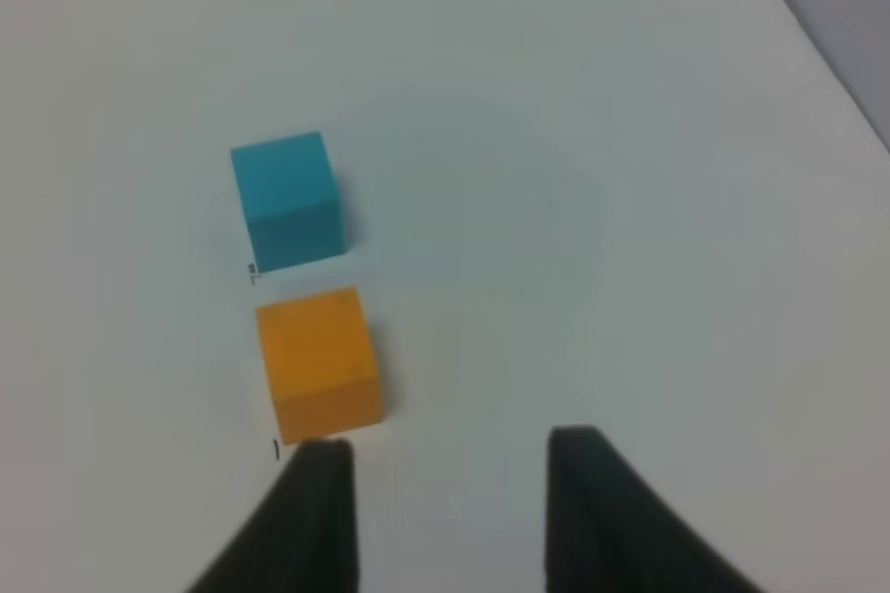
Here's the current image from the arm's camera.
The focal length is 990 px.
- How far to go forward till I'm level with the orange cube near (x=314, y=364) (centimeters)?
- 22.3 cm
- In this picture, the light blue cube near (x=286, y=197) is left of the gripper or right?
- left
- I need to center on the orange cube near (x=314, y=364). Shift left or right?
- left
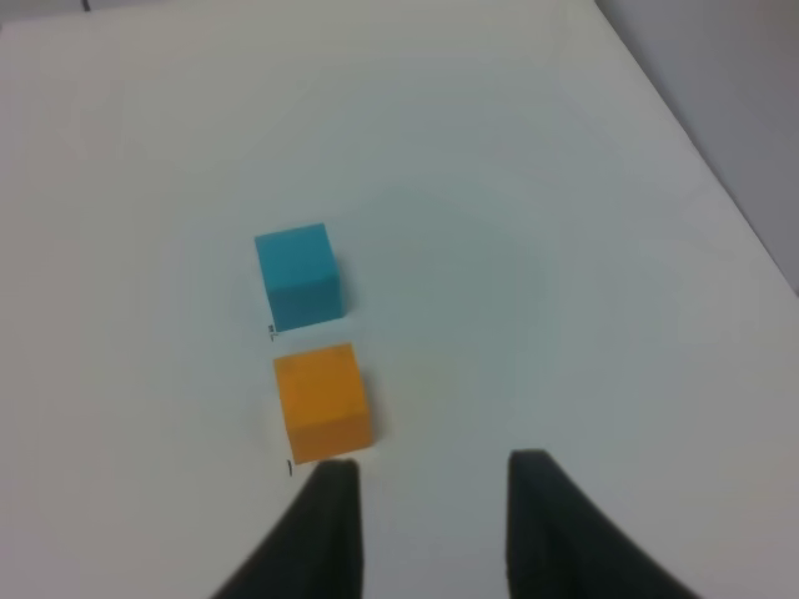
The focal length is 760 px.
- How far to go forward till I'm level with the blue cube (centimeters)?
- 29.2 cm
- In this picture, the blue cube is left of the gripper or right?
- left
